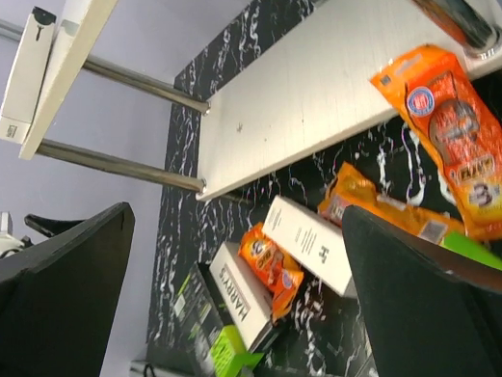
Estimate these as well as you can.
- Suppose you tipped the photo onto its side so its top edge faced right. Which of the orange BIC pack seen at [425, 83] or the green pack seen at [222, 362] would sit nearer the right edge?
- The orange BIC pack
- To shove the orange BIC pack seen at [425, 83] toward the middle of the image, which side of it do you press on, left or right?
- Right
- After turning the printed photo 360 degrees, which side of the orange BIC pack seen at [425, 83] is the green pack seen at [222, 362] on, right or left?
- Left
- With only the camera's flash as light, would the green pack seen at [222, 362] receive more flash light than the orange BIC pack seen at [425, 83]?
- No
